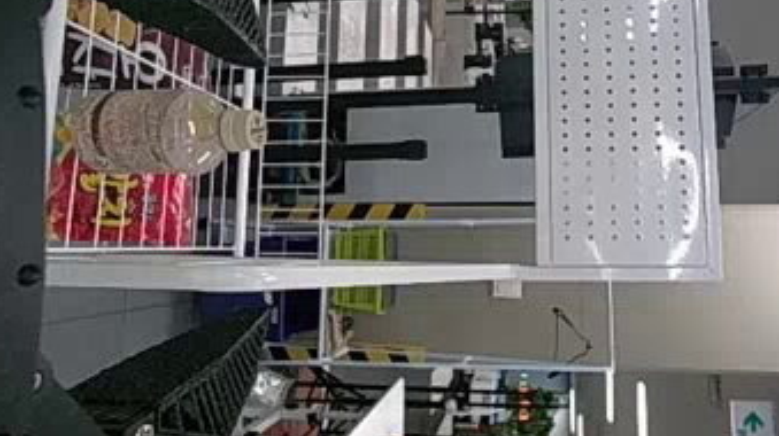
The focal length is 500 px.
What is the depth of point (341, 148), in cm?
183.2
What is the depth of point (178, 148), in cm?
35.4
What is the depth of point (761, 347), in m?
1.991
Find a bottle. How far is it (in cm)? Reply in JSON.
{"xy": [145, 131], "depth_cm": 34.8}
